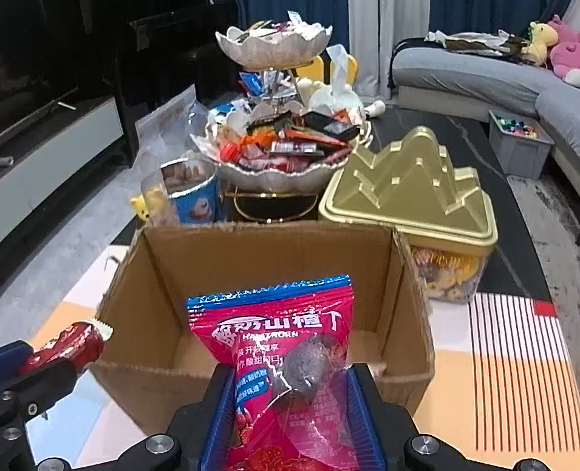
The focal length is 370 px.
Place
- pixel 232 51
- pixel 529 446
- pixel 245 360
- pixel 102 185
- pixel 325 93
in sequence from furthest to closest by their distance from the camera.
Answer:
pixel 102 185 > pixel 325 93 > pixel 232 51 > pixel 529 446 > pixel 245 360

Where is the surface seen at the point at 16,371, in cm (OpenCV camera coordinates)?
(-13.6, 6.3, 13.9)

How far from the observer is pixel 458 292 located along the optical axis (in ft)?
1.376

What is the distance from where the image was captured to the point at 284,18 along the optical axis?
89.54 inches

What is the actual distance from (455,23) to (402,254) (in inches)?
99.23

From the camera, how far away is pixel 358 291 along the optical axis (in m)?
0.354

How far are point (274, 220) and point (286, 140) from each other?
126 millimetres

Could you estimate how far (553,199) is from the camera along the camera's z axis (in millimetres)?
1340

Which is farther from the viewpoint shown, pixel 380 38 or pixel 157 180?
pixel 380 38

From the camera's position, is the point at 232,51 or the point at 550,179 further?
the point at 550,179

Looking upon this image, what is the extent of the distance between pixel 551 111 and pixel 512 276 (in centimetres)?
130.5

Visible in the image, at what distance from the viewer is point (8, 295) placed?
1.091 meters

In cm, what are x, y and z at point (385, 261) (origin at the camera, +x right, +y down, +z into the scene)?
(8.6, 2.3, 32.7)

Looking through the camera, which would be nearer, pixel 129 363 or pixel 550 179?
pixel 129 363

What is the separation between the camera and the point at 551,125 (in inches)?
50.74

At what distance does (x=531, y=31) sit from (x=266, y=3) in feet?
5.834

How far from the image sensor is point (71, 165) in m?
1.380

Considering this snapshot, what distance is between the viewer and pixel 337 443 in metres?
0.099

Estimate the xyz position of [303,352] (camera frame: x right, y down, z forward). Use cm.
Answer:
(0.4, 3.6, 11.2)

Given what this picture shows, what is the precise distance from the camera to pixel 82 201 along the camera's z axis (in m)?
1.561

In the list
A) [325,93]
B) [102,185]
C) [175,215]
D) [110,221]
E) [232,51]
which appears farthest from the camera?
[102,185]

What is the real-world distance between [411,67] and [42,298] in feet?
6.178

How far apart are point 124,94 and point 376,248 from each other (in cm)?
174.1
